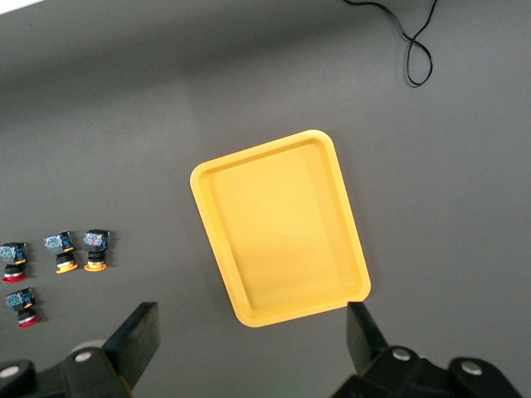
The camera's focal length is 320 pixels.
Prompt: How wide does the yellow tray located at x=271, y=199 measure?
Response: 26.2 cm

